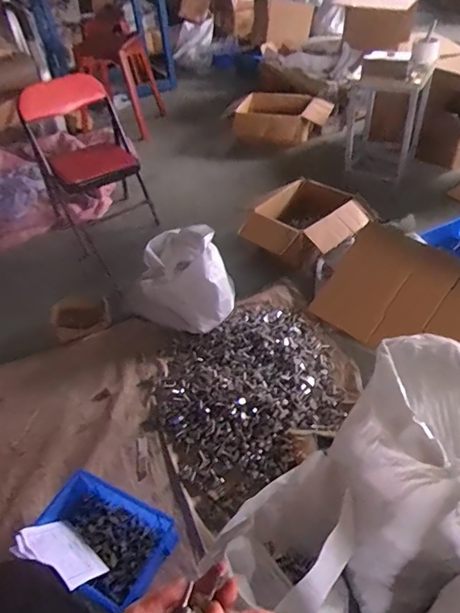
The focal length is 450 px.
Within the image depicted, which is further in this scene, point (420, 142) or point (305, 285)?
point (420, 142)

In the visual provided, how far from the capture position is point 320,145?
239.6 centimetres

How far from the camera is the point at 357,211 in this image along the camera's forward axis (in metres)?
1.48

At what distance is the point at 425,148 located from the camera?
1979 mm

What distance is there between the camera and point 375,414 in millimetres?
674

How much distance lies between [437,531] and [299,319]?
69.7 cm

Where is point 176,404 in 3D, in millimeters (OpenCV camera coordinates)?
(-134, 245, 1131)

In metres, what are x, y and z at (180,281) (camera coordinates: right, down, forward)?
(-0.142, -0.072, 1.288)

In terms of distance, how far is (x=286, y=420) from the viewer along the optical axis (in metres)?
1.04

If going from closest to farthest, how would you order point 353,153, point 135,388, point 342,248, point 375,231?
point 135,388, point 375,231, point 342,248, point 353,153

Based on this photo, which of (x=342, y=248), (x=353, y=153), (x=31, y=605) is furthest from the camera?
(x=353, y=153)

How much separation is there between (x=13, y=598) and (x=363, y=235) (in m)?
1.22

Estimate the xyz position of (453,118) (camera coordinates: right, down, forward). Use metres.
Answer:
(0.912, -0.770, 1.847)

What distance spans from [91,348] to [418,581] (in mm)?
963

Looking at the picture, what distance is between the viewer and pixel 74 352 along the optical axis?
4.240 feet

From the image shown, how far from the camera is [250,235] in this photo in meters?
1.54

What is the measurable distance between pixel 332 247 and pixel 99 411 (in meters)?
0.89

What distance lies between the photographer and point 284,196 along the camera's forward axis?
1668 millimetres

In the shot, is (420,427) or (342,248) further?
(342,248)

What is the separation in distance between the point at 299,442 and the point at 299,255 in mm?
733

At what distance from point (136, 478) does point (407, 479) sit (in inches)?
24.13

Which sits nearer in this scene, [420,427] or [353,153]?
[420,427]

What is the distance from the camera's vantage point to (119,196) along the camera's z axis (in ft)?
6.76
